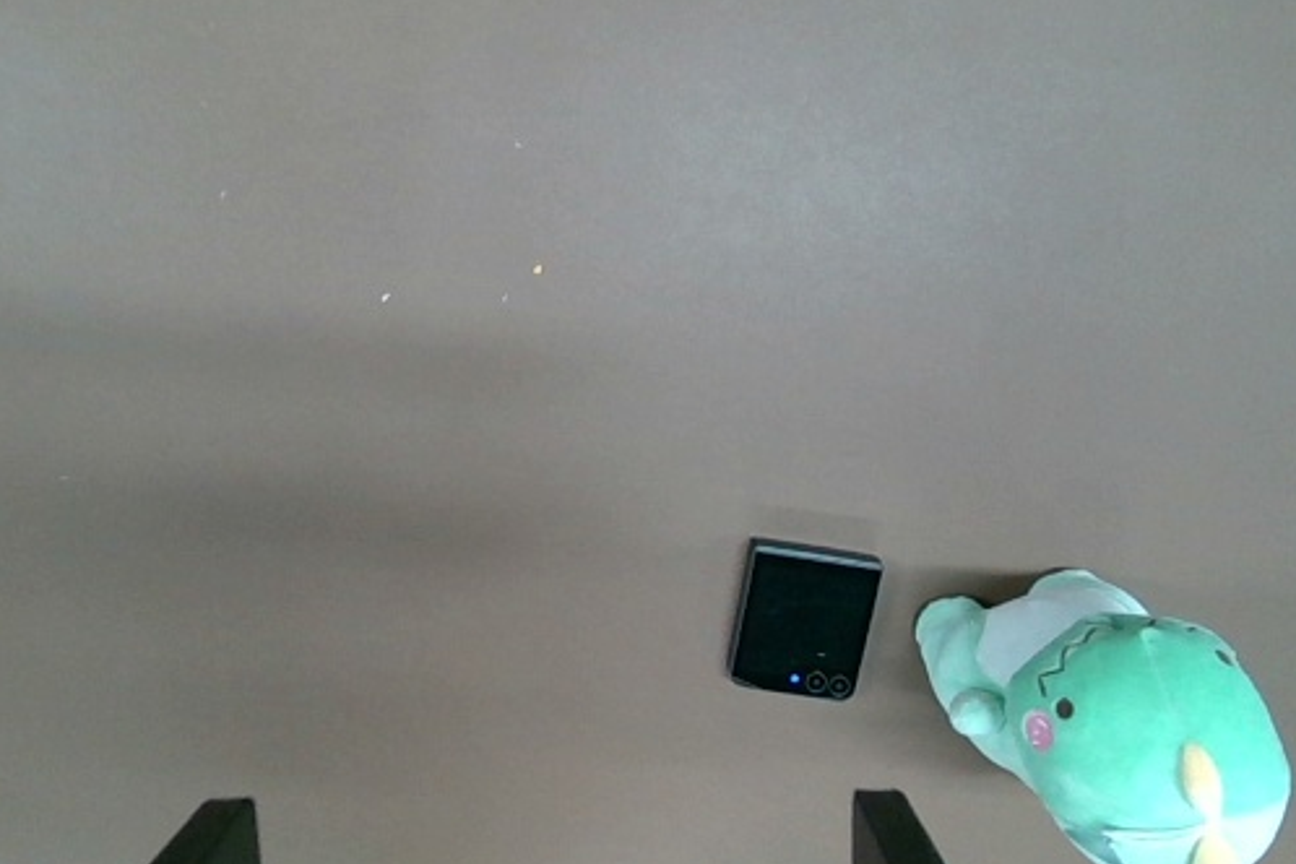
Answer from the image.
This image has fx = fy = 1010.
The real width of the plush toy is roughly 10cm.
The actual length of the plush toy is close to 15cm.
